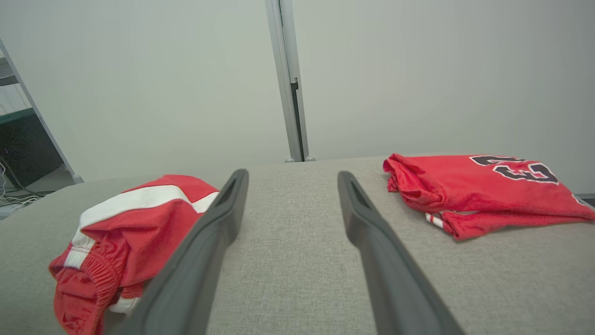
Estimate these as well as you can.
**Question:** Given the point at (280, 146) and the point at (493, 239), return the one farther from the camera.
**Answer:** point at (280, 146)

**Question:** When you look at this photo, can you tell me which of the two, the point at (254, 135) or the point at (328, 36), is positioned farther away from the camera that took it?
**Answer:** point at (254, 135)

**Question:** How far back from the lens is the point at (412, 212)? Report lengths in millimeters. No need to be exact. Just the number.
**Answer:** 289

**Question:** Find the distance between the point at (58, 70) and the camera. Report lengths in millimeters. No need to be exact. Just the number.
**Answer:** 761

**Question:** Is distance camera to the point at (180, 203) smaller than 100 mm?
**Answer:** No

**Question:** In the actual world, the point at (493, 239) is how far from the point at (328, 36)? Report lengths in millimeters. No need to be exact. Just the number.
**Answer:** 582

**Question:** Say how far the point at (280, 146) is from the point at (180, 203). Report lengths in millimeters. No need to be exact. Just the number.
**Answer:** 562

